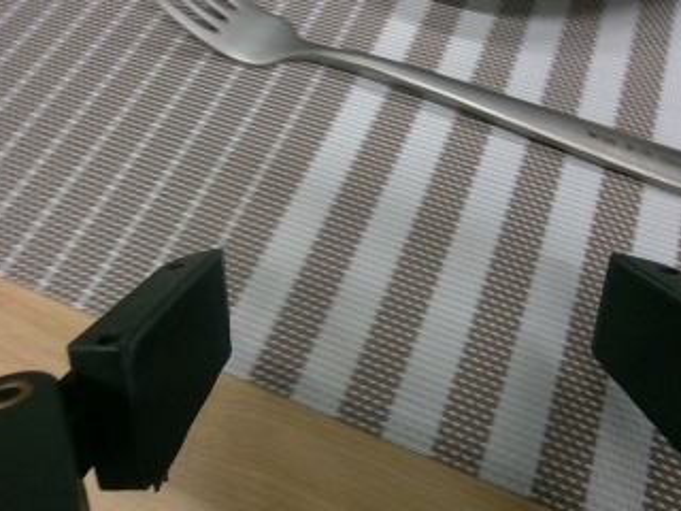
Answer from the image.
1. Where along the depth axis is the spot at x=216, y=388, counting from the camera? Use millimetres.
Around 111 millimetres
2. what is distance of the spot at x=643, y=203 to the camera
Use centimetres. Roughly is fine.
Around 12 centimetres
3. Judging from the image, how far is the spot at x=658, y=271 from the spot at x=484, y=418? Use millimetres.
Around 49 millimetres
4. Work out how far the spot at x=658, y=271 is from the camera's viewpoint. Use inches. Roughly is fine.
Around 3 inches
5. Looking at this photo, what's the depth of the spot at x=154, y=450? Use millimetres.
Around 67 millimetres
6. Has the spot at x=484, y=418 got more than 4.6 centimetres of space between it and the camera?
Yep
